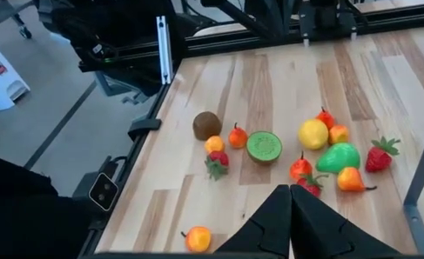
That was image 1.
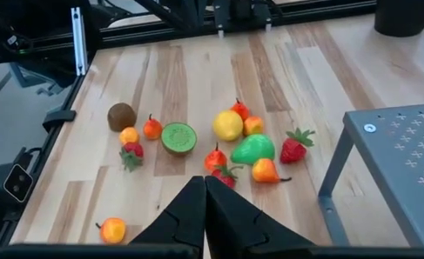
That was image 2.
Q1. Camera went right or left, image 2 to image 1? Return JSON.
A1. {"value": "left"}

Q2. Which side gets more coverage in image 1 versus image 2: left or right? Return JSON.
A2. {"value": "left"}

